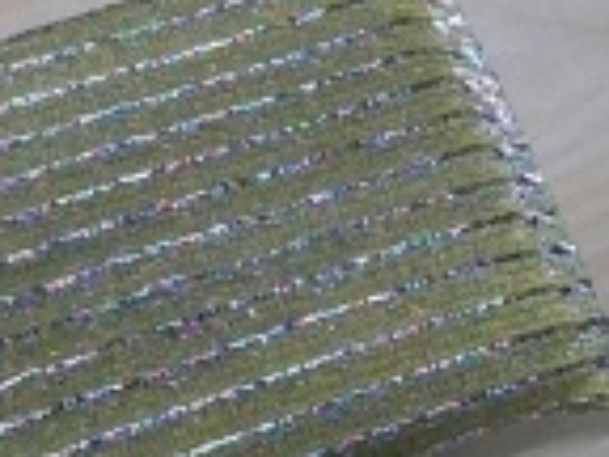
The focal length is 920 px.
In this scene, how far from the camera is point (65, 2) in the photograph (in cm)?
17.2

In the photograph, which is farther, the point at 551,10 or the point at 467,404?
the point at 551,10

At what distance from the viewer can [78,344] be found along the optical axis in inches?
5.81

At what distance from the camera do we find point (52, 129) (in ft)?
0.531

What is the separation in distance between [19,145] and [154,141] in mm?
24

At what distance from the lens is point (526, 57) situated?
6.89 inches

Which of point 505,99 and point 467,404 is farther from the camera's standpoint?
point 505,99

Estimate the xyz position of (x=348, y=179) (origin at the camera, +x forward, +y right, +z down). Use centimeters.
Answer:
(15.7, 0.7, -0.8)

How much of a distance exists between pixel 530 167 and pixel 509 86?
18 millimetres

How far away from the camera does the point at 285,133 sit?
6.37 inches

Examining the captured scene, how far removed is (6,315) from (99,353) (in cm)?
1.7

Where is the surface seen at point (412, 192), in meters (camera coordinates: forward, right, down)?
(0.157, 0.018, -0.006)

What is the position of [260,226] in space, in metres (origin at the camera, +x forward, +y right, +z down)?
(0.155, -0.008, 0.000)

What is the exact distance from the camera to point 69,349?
0.147 m

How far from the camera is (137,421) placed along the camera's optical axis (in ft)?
0.468

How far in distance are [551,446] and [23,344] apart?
0.286ft

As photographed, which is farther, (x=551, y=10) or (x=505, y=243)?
(x=551, y=10)

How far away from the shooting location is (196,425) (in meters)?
0.142

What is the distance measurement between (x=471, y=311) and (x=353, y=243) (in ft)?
0.072

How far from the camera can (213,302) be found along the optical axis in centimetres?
15.0

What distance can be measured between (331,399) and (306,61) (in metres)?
0.062
